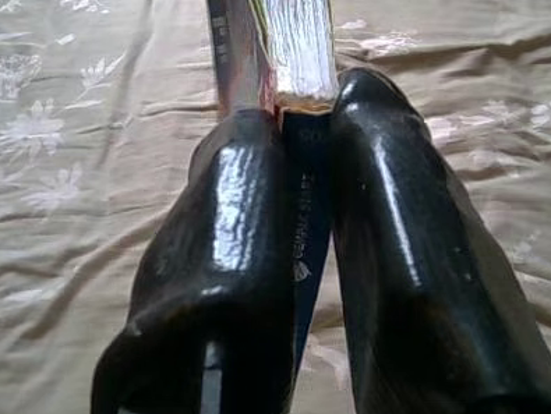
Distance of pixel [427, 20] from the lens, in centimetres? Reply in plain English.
Measured from the camera, pixel [427, 20] is 66.1 centimetres away.
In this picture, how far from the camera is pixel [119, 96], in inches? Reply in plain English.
In camera coordinates, pixel [119, 96] has a depth of 25.0 inches.
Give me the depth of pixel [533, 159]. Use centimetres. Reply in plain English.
The distance between the lens and pixel [533, 159] is 51.8 centimetres.
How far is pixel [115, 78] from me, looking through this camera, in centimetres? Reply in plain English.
The estimated depth of pixel [115, 78] from the camera is 65.7 centimetres.
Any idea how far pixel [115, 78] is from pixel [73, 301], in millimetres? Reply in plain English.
The distance from pixel [115, 78] to pixel [73, 301] is 299 millimetres.
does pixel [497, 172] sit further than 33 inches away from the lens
No.
